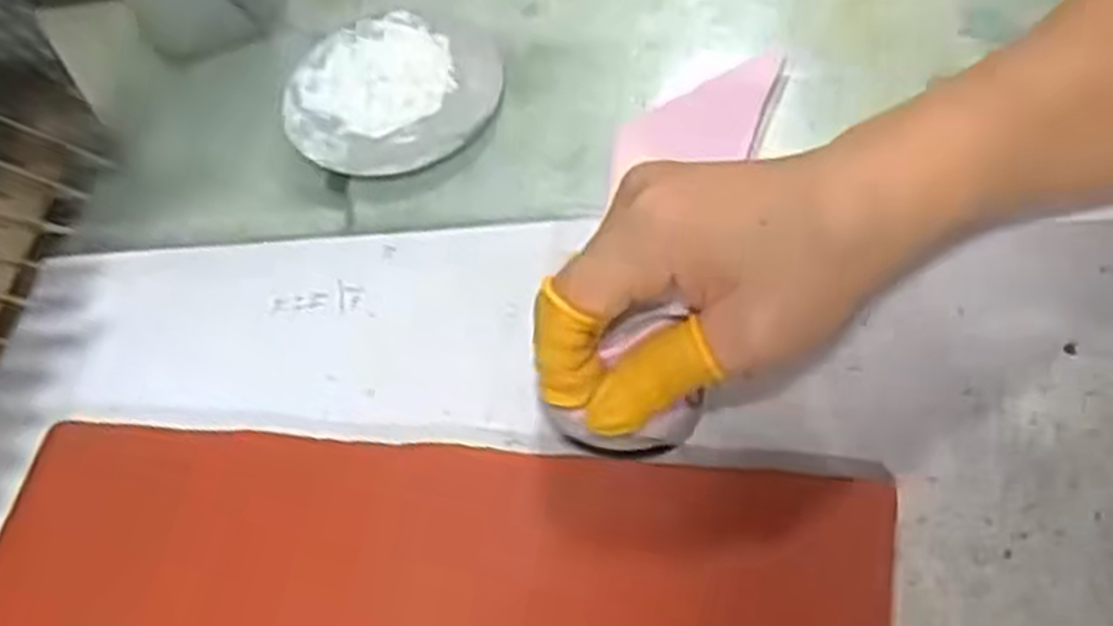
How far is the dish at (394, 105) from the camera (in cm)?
41.2
